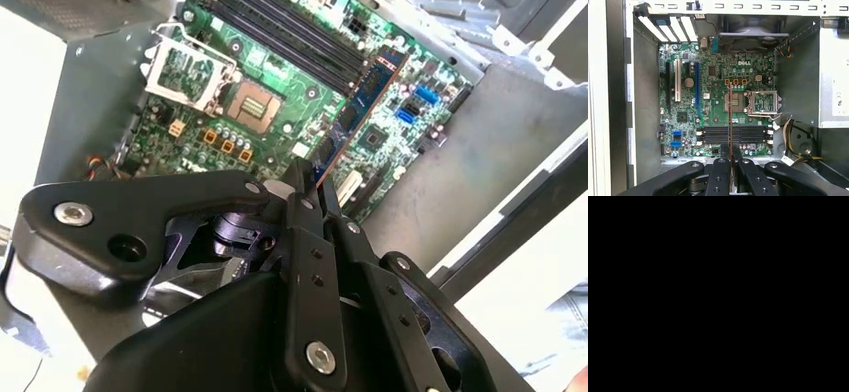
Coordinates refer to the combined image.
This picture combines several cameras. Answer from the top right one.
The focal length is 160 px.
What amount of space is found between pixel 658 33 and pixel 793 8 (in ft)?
0.742

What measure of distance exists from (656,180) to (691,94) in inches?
10.33

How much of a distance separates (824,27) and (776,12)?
0.071m

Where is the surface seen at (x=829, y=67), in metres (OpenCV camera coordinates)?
(0.144, -0.042, 0.208)

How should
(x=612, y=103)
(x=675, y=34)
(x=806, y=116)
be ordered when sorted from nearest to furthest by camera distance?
(x=612, y=103) < (x=806, y=116) < (x=675, y=34)

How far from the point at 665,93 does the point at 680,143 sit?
0.365ft

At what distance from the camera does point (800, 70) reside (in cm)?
25.6

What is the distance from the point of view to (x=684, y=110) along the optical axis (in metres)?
0.347

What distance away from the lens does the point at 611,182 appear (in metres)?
0.190

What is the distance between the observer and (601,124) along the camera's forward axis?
35.2cm

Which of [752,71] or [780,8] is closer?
[780,8]

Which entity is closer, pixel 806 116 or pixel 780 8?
pixel 780 8

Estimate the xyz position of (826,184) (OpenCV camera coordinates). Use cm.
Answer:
(5.8, 4.6, 8.5)

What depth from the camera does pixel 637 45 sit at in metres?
0.255

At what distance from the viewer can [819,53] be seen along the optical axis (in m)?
0.207

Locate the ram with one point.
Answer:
(730, 118)

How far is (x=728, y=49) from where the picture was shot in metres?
0.275

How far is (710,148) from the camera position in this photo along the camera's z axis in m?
0.351
